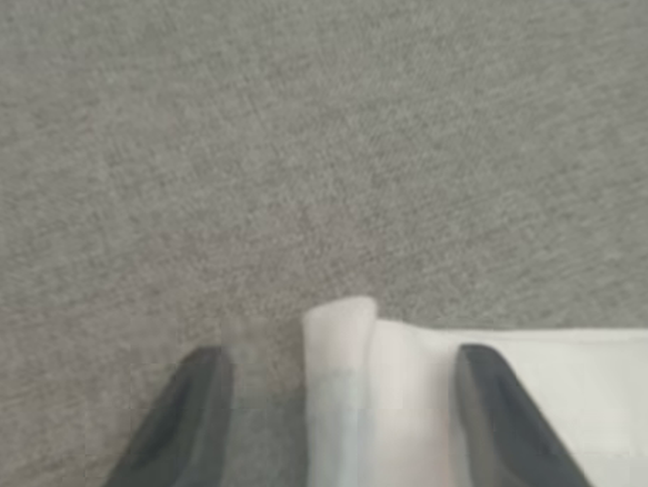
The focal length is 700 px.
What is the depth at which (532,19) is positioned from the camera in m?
0.163

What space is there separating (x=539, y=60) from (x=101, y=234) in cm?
10.1

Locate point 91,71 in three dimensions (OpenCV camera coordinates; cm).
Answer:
(-4.7, -3.4, 14.4)

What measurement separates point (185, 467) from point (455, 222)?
0.242 ft

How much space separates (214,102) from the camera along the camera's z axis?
14.3cm

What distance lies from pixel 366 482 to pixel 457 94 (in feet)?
0.272

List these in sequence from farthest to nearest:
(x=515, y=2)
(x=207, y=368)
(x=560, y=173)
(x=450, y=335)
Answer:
1. (x=515, y=2)
2. (x=560, y=173)
3. (x=450, y=335)
4. (x=207, y=368)

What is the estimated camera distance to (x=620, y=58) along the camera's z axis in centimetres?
16.0

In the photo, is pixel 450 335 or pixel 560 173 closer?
pixel 450 335

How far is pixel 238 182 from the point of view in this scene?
135 millimetres

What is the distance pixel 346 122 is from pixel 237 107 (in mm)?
22

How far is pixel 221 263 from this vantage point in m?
0.127

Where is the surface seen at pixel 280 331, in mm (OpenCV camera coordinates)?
(-8, 16, 122)

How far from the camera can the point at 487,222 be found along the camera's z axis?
0.447 feet

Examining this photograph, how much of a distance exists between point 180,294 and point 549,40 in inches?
3.98

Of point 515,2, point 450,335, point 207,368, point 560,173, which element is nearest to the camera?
point 207,368

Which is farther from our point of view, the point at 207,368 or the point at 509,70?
the point at 509,70

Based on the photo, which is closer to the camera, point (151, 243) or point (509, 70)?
point (151, 243)

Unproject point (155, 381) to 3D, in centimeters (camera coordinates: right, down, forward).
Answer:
(-2.8, 2.3, 11.7)

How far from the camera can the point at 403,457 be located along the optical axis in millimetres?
112

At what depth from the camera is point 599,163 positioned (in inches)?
5.74

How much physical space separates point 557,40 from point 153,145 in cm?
9.4

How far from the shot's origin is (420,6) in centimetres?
16.1
